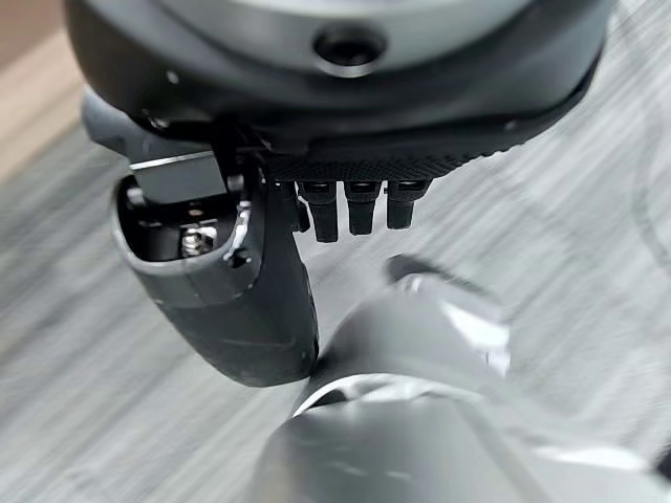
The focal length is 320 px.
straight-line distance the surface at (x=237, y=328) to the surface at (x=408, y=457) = 14 centimeters
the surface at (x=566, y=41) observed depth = 5 centimeters
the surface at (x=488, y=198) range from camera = 57 centimeters
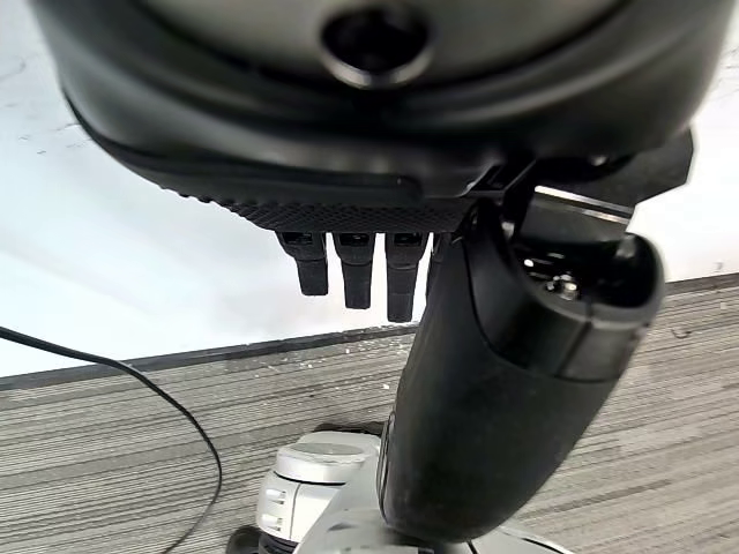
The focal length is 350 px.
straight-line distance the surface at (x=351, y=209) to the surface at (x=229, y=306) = 48 centimeters
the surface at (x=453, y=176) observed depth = 6 centimeters
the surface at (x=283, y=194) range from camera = 6 centimeters
